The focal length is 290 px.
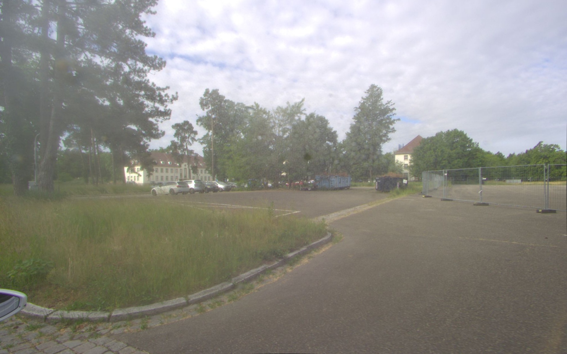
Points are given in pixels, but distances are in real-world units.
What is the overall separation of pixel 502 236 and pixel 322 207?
342 inches

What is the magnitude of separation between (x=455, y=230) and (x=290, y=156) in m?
23.3

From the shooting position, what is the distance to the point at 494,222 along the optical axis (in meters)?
10.0

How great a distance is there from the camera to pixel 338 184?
34463 mm

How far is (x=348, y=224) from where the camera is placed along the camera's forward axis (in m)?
9.91

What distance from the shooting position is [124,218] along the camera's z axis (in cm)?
751

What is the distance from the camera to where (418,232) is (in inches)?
328

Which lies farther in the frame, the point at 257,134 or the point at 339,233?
the point at 257,134

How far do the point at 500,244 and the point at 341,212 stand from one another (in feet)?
25.1

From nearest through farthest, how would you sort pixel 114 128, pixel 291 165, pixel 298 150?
pixel 114 128
pixel 298 150
pixel 291 165

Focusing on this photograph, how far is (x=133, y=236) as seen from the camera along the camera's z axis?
6.44 metres

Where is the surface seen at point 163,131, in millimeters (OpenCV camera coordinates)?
(-9714, -3951, 23328)

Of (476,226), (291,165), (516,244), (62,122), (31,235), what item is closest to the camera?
(31,235)

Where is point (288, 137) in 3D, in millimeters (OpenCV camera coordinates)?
(578, -4817, 32466)

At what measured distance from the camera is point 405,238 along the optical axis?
748cm

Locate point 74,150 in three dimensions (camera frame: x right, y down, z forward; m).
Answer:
(-56.53, -8.25, 78.42)

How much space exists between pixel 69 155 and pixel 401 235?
301 ft

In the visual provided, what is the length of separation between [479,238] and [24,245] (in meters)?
9.92

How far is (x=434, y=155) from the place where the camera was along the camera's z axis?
2775 inches

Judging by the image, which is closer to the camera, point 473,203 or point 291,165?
point 473,203

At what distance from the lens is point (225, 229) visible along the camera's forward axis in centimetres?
631

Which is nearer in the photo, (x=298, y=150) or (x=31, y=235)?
(x=31, y=235)

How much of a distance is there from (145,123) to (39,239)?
1684 centimetres
